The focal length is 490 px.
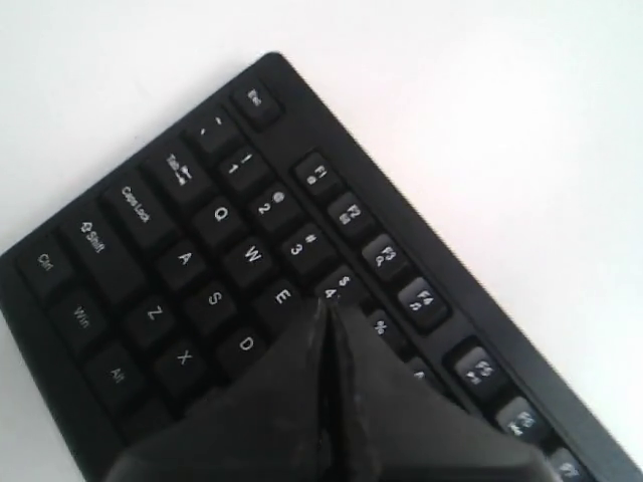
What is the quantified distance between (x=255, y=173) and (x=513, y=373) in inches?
4.29

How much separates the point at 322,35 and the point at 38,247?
0.138 metres

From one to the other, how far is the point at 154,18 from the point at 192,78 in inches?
1.37

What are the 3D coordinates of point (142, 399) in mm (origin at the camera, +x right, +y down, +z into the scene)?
(-59, 59, 166)

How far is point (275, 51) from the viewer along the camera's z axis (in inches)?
7.64

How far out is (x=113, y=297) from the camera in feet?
0.569

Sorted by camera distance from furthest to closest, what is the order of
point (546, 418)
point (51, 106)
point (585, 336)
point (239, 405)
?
point (51, 106)
point (585, 336)
point (546, 418)
point (239, 405)

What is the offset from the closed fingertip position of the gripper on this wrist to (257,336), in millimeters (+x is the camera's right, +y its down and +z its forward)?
(-23, 5, 46)

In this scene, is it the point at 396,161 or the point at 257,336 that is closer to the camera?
the point at 257,336

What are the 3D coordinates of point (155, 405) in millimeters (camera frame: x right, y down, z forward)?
(-55, 61, 165)

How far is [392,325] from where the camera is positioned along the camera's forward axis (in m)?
0.163

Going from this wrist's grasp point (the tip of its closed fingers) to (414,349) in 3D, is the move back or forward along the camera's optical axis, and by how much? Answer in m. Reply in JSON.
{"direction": "forward", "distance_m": 0.042}

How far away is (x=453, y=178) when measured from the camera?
0.192m

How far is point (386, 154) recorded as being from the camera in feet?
0.642

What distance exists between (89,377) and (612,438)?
0.170m

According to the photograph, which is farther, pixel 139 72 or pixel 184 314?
pixel 139 72

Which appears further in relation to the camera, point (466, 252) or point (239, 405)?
point (466, 252)

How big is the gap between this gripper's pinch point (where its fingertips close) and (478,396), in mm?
64

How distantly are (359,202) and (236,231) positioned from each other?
4.4 centimetres

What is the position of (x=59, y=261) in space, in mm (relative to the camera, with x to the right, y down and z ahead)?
(-93, 14, 179)

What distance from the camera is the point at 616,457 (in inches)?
5.99

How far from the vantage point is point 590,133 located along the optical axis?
0.192 metres

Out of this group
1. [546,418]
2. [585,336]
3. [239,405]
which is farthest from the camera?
[585,336]

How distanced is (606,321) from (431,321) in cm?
6.6

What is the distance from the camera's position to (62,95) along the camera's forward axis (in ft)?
0.694

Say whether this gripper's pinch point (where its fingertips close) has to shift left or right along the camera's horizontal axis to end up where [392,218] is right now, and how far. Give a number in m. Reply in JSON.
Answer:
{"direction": "right", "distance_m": 0.023}

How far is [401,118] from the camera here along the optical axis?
0.652 ft
